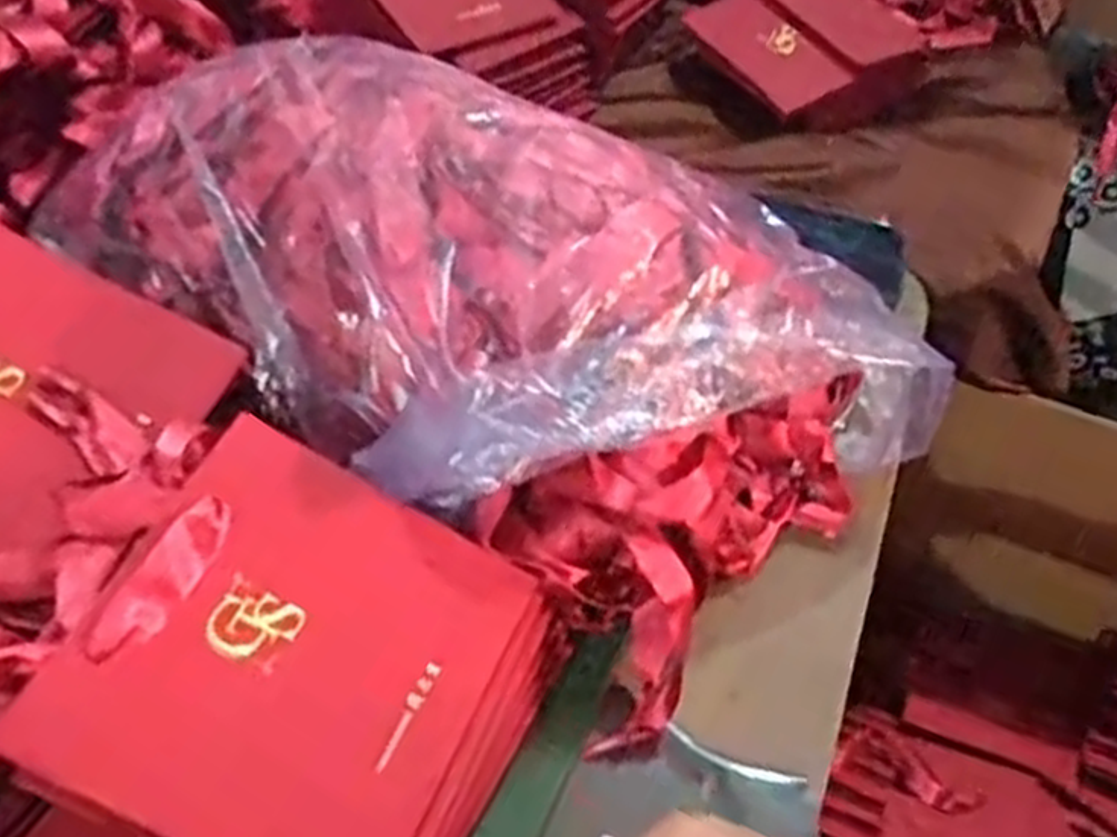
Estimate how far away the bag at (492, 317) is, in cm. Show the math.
Endpoints: (118, 119), (912, 457)
Real size ≈ 45.3 cm
Size in the image = √((912 − 118)² + (457 − 119)²) = 863 px
Focal length ≈ 1090 px
Depth = focal length × real size ÷ size in the image = 1090 × 45.3 ÷ 863 = 57.2 cm
